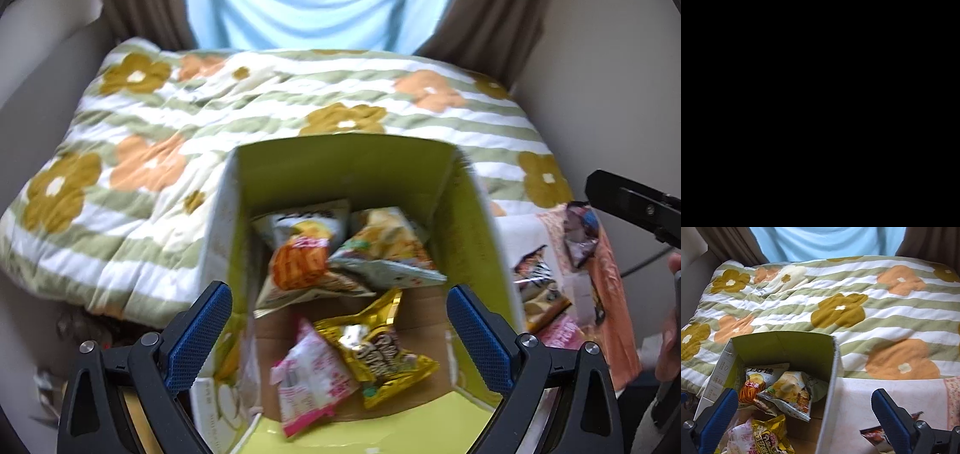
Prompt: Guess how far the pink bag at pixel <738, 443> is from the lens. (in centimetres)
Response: Around 24.4 cm.

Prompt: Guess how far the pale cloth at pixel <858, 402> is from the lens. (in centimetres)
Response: Around 31.7 cm.

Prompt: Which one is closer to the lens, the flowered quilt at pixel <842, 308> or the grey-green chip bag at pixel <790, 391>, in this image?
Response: The grey-green chip bag.

